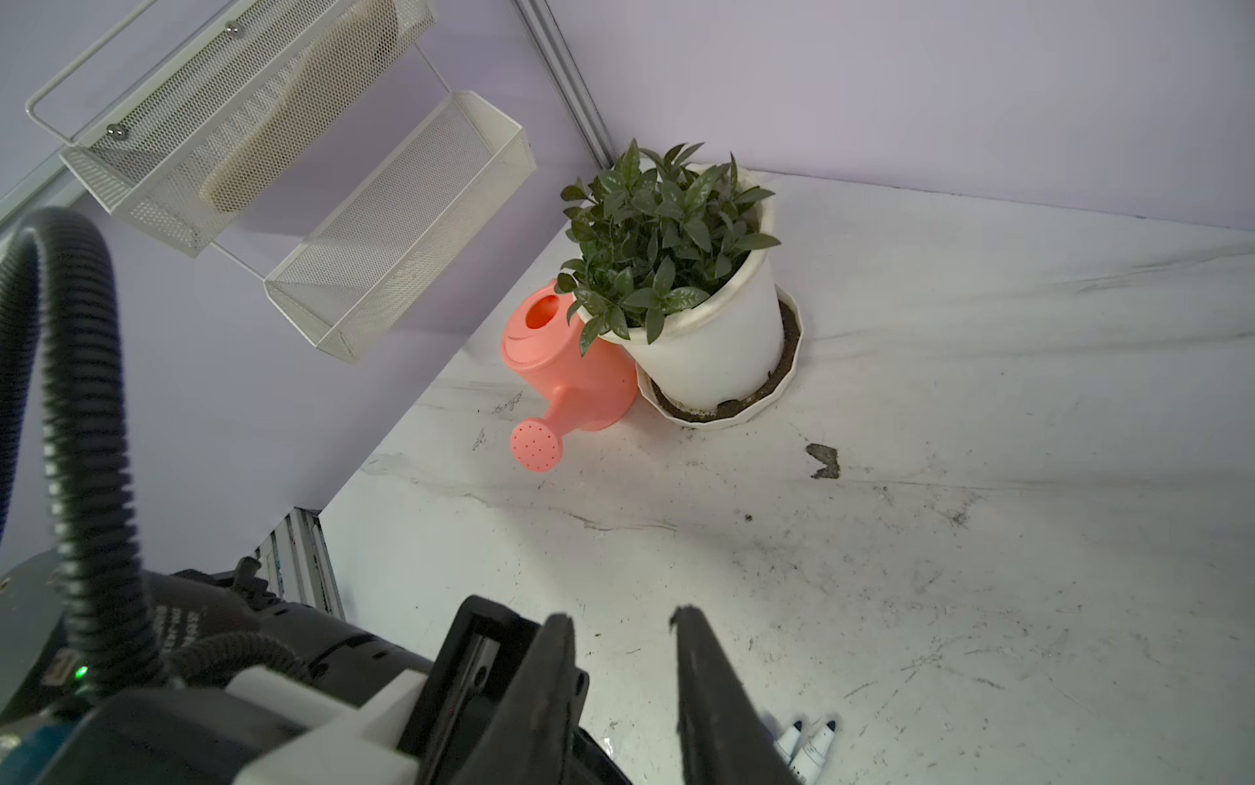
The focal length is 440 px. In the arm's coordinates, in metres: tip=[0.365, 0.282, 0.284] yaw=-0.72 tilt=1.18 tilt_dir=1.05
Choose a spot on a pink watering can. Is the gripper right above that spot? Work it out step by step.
Pink watering can: pixel (585, 385)
Going straight down, the gripper lands at: (799, 720)
Offset right in the picture ≈ -0.125 m
Offset up in the picture ≈ 0.236 m
Picture right, in the arm's axes = (cos(yaw), sin(yaw)) = (cos(-0.72), sin(-0.72)) = (0.752, -0.659)
Picture up, in the arm's axes = (-sin(yaw), cos(yaw)) = (0.659, 0.752)
Move = offset right × picture right + offset up × picture up = -0.125 × (0.752, -0.659) + 0.236 × (0.659, 0.752) = (0.062, 0.260) m
Target = tip + move = (0.365, 0.282) + (0.062, 0.260) = (0.427, 0.542) m
Distance to move = √(0.062² + 0.260²) = 0.267 m
Lined up (within 0.02 m)? 0.267 ≥ 0.02, so no
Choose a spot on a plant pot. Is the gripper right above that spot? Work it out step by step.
Plant pot: pixel (712, 358)
Going straight down, the gripper lands at: (799, 720)
Offset right in the picture ≈ -0.002 m
Offset up in the picture ≈ 0.208 m
Picture right, in the arm's axes = (cos(yaw), sin(yaw)) = (cos(-0.72), sin(-0.72)) = (0.752, -0.659)
Picture up, in the arm's axes = (-sin(yaw), cos(yaw)) = (0.659, 0.752)
Move = offset right × picture right + offset up × picture up = -0.002 × (0.752, -0.659) + 0.208 × (0.659, 0.752) = (0.136, 0.158) m
Target = tip + move = (0.365, 0.282) + (0.136, 0.158) = (0.501, 0.440) m
Distance to move = √(0.136² + 0.158²) = 0.208 m
Lined up (within 0.02 m)? 0.208 ≥ 0.02, so no
